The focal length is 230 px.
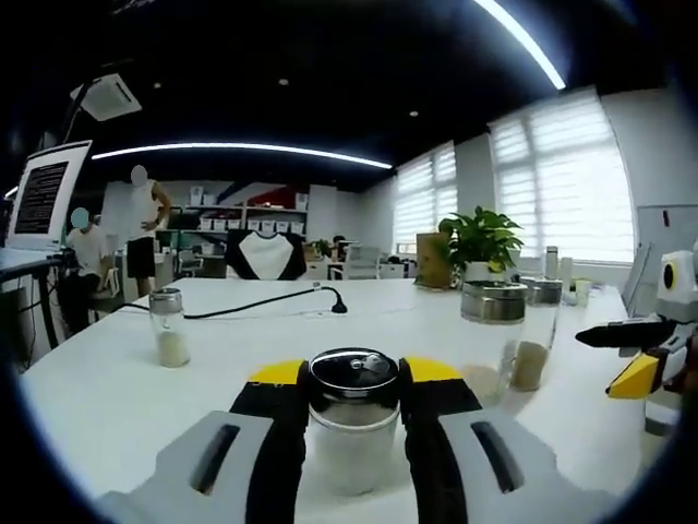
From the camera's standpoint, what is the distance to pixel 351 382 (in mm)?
84

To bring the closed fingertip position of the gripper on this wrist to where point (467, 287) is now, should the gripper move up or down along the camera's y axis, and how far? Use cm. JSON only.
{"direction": "up", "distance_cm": 3.0}

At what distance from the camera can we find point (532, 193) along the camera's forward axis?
1.813 meters

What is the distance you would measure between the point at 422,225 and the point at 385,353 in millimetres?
3537

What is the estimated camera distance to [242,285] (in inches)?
31.85

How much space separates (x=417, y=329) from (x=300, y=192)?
499.8cm

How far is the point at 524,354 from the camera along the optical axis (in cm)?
17.4

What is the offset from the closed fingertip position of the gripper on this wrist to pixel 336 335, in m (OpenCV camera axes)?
(-0.032, 0.077, 0.246)

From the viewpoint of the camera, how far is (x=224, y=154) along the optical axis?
368.1 cm

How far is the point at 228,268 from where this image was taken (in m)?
1.030

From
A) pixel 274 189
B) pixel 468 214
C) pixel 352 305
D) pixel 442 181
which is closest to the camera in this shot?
pixel 352 305

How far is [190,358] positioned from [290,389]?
0.236m

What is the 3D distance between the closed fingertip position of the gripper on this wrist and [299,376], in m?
0.043

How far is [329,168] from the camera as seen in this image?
4.846 metres

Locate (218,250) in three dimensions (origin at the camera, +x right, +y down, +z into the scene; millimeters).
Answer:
(-2948, -196, 4267)

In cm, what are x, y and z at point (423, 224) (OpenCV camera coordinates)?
(108.1, -57.2, 357.6)

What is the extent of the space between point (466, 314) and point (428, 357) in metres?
0.171

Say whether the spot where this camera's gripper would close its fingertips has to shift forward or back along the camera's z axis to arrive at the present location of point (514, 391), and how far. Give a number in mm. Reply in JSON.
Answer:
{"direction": "forward", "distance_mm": 48}

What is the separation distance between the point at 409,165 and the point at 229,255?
3.726 metres

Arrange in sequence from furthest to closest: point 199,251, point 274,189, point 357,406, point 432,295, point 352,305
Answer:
point 274,189 > point 199,251 > point 432,295 > point 352,305 > point 357,406

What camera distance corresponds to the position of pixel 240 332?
1.092ft

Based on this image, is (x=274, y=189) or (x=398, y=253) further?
(x=274, y=189)

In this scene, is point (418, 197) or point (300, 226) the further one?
point (300, 226)

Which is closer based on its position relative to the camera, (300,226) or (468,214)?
(468,214)

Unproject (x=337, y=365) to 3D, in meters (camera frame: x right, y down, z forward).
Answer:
(-0.009, 0.048, 0.096)

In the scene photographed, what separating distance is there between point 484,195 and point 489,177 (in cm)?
24.1

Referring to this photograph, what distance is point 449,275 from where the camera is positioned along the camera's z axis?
0.912 meters
